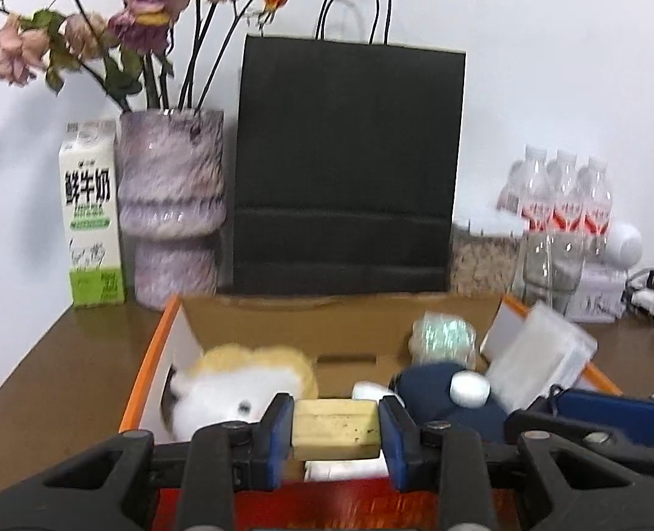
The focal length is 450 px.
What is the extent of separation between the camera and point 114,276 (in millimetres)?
536

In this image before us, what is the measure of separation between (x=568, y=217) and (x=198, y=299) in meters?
0.530

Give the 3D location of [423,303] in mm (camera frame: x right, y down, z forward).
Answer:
(93, 36, 430)

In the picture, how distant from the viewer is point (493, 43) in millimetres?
568

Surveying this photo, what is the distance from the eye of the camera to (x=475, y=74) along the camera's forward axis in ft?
1.912

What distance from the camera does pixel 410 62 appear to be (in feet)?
1.538

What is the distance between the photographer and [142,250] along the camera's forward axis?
519mm

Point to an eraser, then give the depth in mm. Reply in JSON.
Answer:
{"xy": [336, 430], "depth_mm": 132}

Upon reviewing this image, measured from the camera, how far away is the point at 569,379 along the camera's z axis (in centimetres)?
30.0

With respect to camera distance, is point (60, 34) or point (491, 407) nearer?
point (491, 407)

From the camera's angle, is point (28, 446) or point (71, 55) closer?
point (28, 446)

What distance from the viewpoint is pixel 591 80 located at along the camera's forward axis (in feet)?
1.938

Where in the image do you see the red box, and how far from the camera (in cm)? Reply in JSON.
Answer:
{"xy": [341, 506], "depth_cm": 20.8}

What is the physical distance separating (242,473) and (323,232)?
0.437m

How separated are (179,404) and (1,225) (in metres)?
0.577

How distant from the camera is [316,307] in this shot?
0.419 metres

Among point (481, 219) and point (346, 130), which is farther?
point (481, 219)

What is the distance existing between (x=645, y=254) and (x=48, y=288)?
1.044 m

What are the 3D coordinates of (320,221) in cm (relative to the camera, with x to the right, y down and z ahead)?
(-0.8, -5.0, 51.9)
